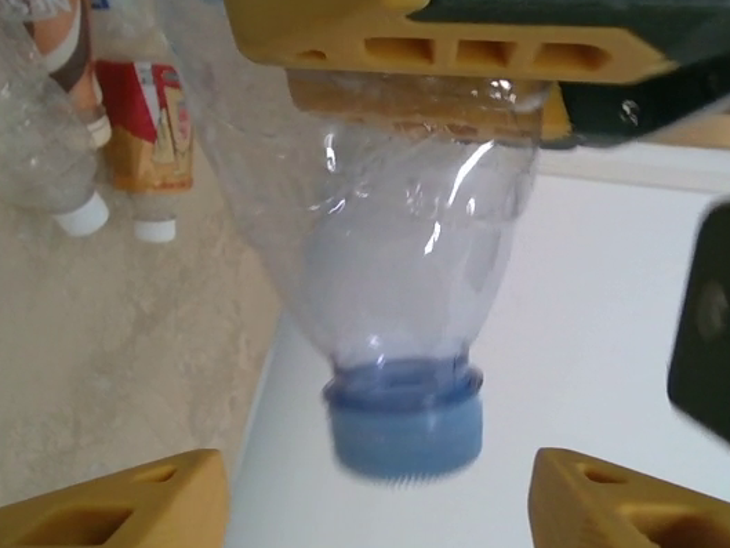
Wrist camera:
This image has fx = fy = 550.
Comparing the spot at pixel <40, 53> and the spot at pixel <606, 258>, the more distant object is the spot at pixel <606, 258>.
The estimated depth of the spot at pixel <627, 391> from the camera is 64.9 cm.
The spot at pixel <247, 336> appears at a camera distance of 63.6 cm.
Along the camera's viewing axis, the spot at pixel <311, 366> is 77.0 cm out.
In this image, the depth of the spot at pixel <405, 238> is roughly 9.9 cm.
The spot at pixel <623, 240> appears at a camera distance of 70.3 cm.
